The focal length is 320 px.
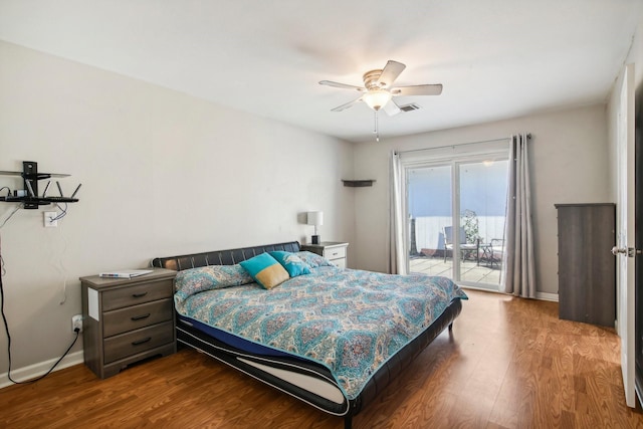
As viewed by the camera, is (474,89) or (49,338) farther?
(474,89)

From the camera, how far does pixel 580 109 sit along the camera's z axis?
4168 millimetres

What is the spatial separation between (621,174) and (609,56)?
1.19 meters

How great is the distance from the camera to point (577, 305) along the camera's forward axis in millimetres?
3588

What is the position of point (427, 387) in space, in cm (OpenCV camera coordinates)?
(76, 123, 230)

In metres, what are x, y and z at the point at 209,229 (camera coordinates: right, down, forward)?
(-1.29, 0.17, 3.72)

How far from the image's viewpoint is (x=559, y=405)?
206cm

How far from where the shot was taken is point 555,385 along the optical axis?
229cm

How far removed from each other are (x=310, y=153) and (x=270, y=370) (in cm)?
368

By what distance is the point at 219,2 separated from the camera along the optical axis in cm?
199

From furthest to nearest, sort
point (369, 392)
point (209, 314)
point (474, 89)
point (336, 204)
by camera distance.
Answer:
1. point (336, 204)
2. point (474, 89)
3. point (209, 314)
4. point (369, 392)

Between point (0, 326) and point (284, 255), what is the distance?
2391 millimetres

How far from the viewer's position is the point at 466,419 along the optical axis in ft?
6.35

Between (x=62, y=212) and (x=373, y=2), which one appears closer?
(x=373, y=2)

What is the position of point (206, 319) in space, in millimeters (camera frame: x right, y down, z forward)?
(-922, 845, 2582)

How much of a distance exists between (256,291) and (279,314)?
0.77m

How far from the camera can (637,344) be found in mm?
2299

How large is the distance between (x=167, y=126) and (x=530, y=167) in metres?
4.69

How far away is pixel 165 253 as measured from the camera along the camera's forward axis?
3.32 meters

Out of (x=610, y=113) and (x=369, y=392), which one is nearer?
(x=369, y=392)

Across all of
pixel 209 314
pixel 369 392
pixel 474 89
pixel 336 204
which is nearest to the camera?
pixel 369 392

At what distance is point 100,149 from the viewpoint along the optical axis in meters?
2.88

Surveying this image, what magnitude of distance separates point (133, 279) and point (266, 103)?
2.39 meters
